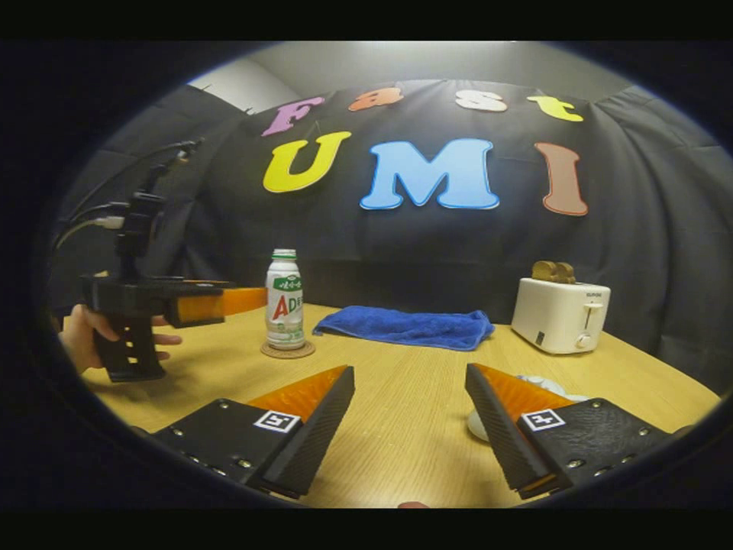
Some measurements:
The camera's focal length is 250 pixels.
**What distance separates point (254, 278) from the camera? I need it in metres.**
Estimated at 0.791 metres.

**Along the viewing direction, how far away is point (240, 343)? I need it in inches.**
15.0 inches from the camera.

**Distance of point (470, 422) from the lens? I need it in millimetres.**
158 millimetres from the camera.

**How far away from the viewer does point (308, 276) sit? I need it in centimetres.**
70.6 centimetres or so.

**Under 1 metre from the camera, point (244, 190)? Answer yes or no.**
yes

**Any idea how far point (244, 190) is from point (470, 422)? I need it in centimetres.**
Close to 97.6 centimetres.

